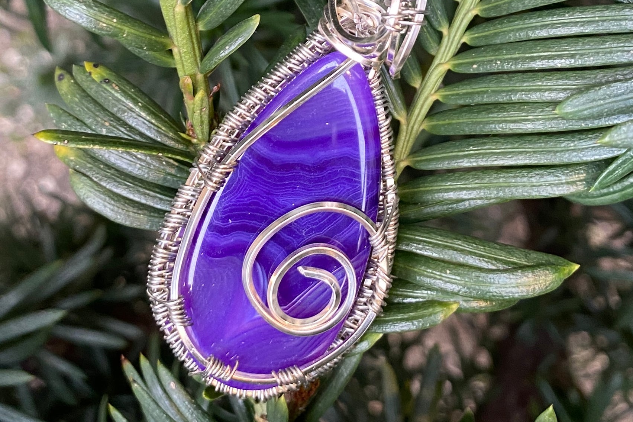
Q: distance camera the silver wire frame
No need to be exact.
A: About 5 inches
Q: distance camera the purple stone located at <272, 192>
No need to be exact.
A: About 5 inches
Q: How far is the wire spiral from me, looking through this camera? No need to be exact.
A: About 5 inches
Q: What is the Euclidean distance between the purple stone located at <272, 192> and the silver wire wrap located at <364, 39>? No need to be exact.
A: About 1 inch
